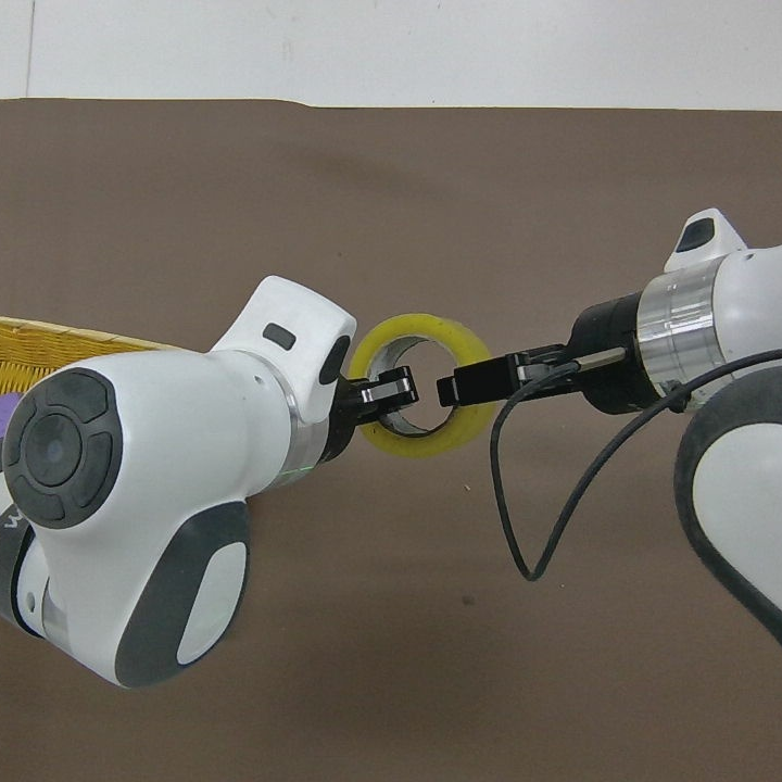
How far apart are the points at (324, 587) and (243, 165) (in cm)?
51.9
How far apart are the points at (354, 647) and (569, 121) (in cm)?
69.0
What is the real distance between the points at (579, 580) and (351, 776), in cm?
33.6
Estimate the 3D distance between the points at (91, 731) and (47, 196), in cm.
62.6
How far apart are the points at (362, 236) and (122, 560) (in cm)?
63.1
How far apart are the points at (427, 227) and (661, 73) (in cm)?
36.3
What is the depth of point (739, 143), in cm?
93.1
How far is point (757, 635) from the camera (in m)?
0.848
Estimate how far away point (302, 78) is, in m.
0.939
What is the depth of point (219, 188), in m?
0.920
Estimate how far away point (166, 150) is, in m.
0.925
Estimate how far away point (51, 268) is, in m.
0.893
